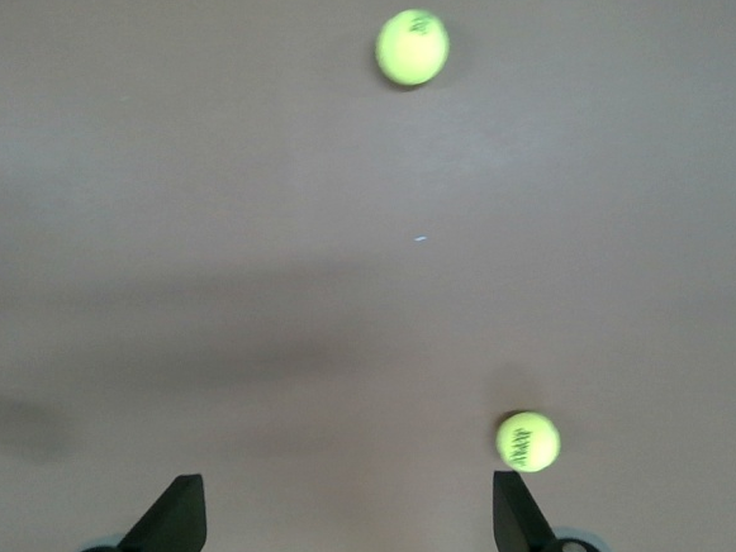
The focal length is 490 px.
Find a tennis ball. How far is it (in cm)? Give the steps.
Position in the image: (413, 41)
Edge pixels: (376, 47), (447, 47)
Apparent size = 447 − 376 = 71 px
Physical size ≈ 7.1 cm
Distance = focal length × physical size ÷ apparent size = 490 × 7.1 ÷ 71 = 49.0 cm
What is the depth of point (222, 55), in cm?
52.9
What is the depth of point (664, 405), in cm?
61.4
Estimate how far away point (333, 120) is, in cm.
54.4
